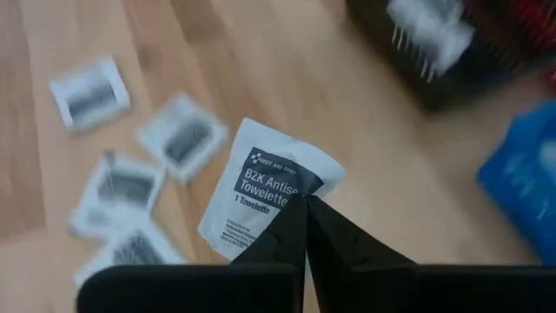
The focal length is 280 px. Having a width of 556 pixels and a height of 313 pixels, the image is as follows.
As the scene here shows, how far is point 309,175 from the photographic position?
0.114 meters

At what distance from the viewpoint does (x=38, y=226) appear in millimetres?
181

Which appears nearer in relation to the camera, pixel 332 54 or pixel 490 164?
pixel 490 164

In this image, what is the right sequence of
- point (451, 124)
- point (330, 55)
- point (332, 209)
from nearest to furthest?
point (332, 209)
point (451, 124)
point (330, 55)

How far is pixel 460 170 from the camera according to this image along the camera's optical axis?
0.191 meters

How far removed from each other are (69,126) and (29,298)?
0.377ft

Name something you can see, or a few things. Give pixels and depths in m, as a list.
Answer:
- antiseptic towelette packet (265,186): 0.120 m

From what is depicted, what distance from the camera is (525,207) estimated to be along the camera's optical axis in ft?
0.551

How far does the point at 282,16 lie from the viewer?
0.246 meters

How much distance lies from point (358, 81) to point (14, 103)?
0.268m

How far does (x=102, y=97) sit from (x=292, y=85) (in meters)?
0.147

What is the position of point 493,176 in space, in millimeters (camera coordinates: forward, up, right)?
(182, -12, 139)

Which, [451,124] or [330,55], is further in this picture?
[330,55]

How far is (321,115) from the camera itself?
209 millimetres

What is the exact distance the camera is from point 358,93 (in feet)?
0.707

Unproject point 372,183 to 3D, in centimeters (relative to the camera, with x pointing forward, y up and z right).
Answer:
(18.8, -1.7, 6.2)

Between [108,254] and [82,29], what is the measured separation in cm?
19.8

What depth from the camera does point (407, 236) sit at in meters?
0.175
